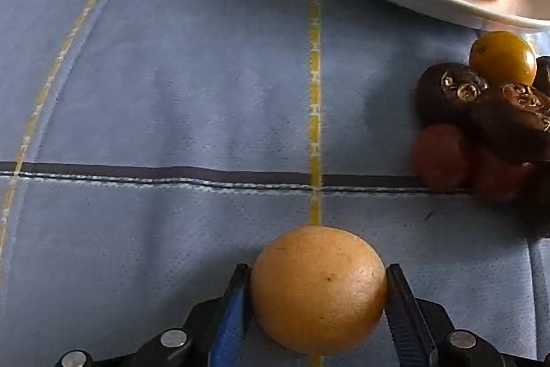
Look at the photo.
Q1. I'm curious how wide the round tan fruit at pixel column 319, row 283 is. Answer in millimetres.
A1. 42mm

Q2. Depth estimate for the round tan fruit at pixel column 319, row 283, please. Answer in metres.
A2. 0.096m

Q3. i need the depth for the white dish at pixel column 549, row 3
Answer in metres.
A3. 0.202m

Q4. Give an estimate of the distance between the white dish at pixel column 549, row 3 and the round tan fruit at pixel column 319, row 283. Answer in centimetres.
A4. 26.8cm

